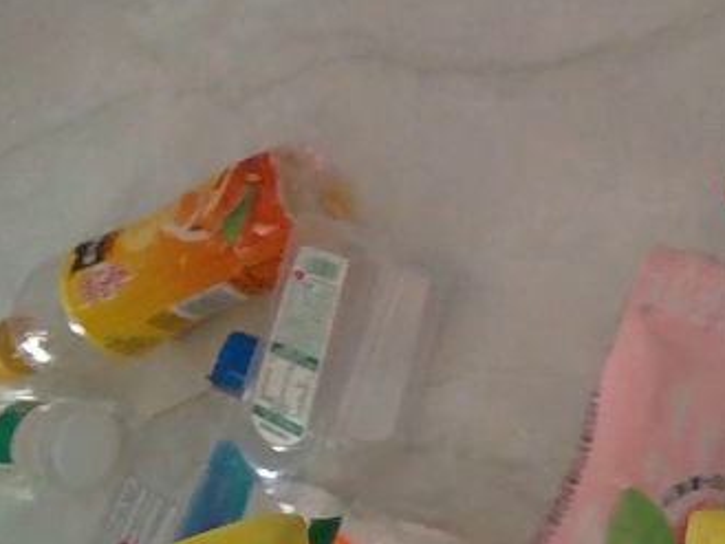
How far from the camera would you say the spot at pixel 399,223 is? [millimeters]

409 millimeters

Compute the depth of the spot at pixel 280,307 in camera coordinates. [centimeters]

35.2 centimeters

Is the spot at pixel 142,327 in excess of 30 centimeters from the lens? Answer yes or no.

Yes

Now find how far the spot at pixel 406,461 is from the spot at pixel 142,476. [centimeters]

14.6 centimeters

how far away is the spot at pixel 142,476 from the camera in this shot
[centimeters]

44.7 centimeters

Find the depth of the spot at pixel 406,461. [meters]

0.376 meters

